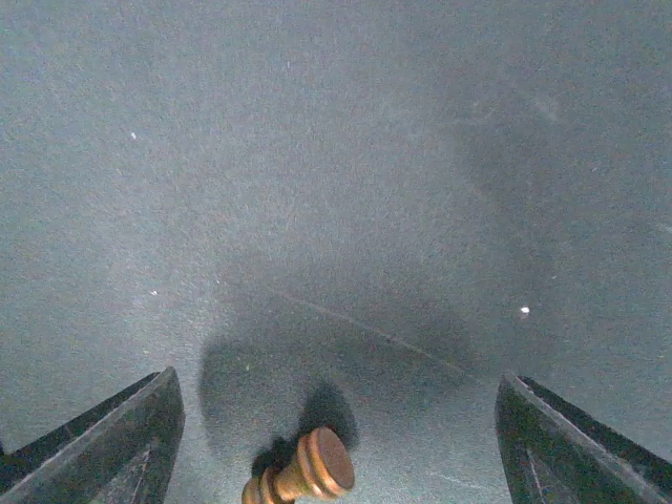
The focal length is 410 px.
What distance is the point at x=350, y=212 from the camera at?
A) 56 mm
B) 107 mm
B

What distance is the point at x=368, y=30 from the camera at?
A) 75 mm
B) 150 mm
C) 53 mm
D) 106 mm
D

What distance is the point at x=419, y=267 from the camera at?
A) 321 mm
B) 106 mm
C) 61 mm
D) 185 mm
B

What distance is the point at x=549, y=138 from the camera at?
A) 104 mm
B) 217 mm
A

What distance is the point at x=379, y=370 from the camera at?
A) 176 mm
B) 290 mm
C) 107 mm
C

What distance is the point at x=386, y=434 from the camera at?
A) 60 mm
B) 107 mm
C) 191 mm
B

